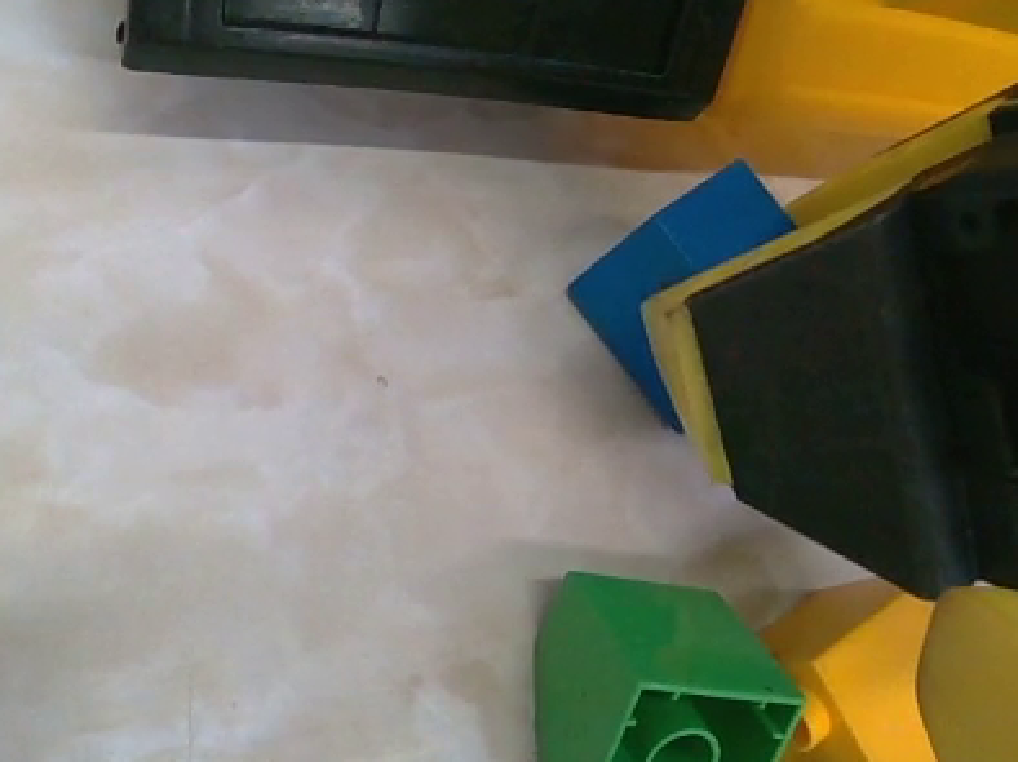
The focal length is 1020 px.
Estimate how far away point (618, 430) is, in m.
0.21
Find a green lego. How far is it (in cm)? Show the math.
Position in the image: (657, 709)
Edge pixels: (536, 710), (787, 744)
Span in pixels = sqrt((787 - 536)^2 + (744 - 710)^2) = 253 px
Actual span: about 4.0 cm
Depth = focal length * actual span / span in pixels = 1020 * 4.0 / 253 = 16.1 cm
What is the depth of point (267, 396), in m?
0.18
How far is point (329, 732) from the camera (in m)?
0.16
